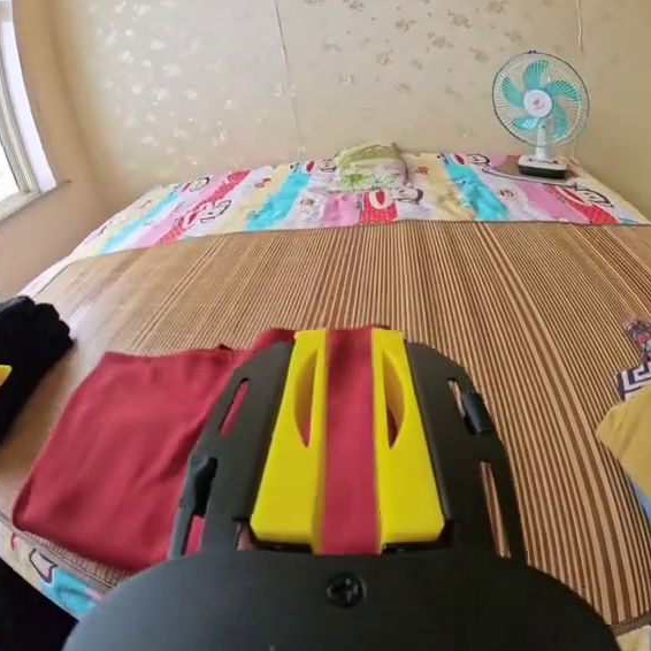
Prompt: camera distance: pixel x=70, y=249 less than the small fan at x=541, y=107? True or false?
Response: false

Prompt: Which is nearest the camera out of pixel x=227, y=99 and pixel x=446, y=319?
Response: pixel x=446, y=319

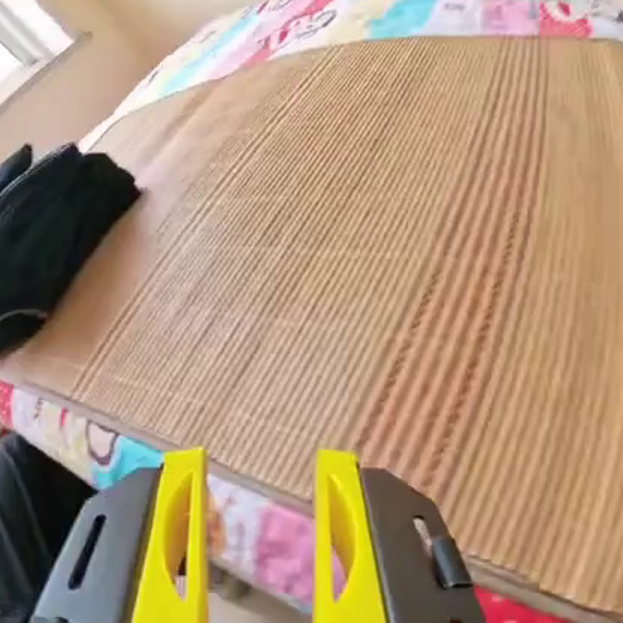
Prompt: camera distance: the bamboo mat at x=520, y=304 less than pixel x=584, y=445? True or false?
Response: false

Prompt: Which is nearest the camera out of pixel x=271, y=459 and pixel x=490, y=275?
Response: pixel x=271, y=459

